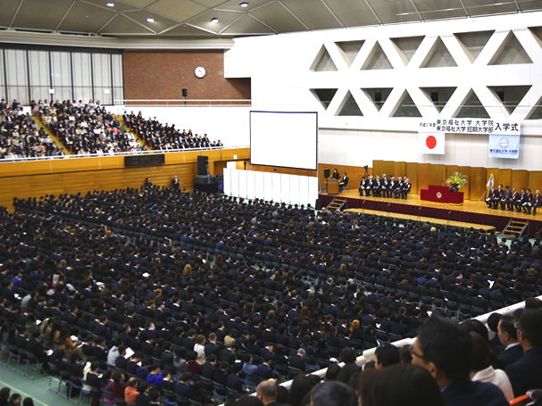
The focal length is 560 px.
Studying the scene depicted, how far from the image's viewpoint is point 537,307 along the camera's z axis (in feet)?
21.9

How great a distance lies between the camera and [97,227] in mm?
21810

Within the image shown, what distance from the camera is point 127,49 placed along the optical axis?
39.4 metres

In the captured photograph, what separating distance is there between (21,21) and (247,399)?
36.1 metres

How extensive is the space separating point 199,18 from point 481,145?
1899 cm

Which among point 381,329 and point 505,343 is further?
point 381,329

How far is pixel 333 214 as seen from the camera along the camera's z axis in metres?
23.6

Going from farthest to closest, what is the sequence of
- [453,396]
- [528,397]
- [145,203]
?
[145,203] > [528,397] > [453,396]

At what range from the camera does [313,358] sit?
9607 mm

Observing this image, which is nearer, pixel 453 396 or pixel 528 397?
pixel 453 396

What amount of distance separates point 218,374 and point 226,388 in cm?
25

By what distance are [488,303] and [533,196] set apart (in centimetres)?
1459

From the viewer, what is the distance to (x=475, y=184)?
28.5 meters

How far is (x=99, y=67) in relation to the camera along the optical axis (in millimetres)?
38718

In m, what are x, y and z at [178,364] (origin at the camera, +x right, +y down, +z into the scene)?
(-1.58, 2.76, 9.50)

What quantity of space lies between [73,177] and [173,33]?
13472mm

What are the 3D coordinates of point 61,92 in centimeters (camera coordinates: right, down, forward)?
(-1405, -742, 3741)

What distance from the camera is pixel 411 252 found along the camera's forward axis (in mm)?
16967

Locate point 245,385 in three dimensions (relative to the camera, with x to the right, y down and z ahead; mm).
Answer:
(-441, 3104, 9469)

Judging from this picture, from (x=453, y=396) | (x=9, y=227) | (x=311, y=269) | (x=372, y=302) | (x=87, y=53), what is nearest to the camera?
(x=453, y=396)

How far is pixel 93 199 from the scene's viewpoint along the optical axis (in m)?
26.4

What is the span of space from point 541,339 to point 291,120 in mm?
27054

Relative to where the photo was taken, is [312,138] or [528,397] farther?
[312,138]
